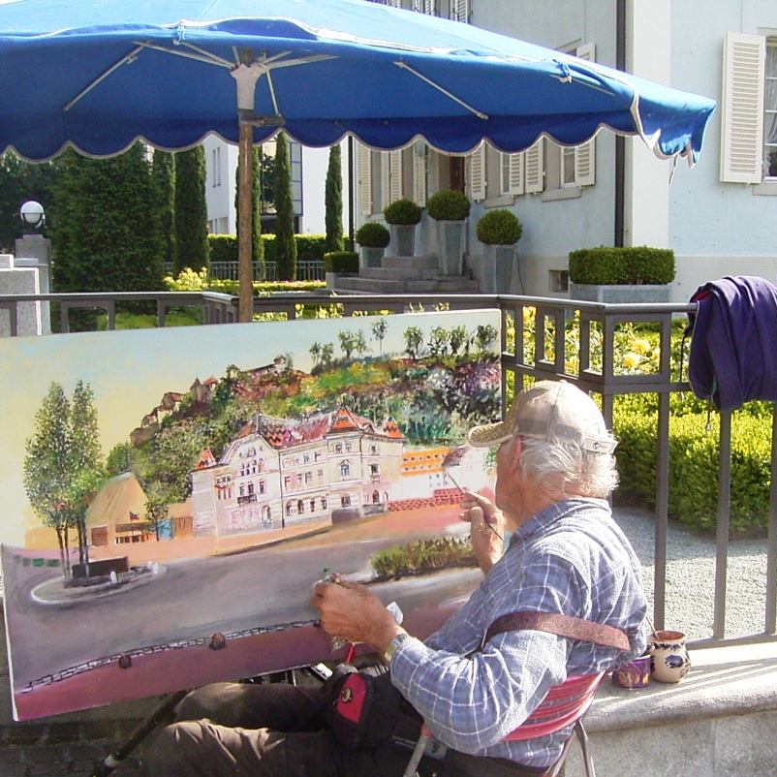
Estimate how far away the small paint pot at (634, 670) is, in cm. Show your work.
Edge pixels: (612, 672), (651, 672)
Real span ~ 11.7 cm
Span in pixels = 651 - 612 = 39 px
Focal length ~ 1180 px
Depth = focal length * real span / span in pixels = 1180 * 11.7 / 39 = 354.0 cm
